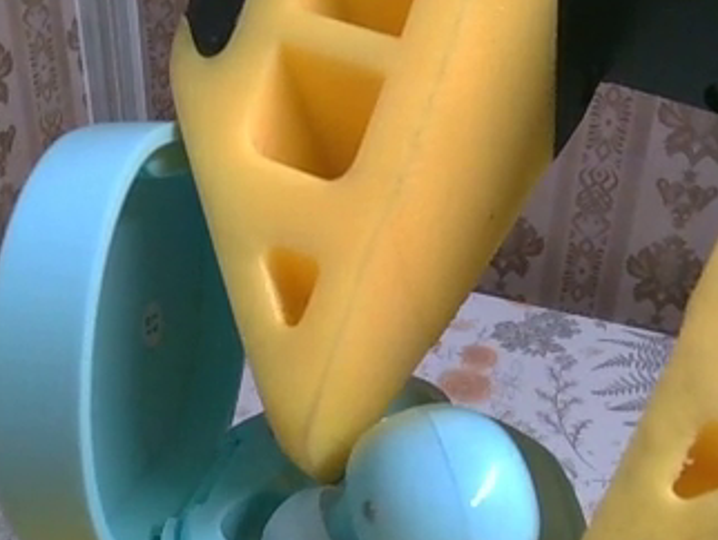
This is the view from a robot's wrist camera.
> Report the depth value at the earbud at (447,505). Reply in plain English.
6.2 centimetres or so.
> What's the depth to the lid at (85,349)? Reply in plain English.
Looks like 6.6 centimetres.
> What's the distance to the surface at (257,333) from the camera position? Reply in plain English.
The depth is 7.1 centimetres.
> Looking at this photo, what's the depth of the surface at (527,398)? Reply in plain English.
Around 61.1 centimetres.
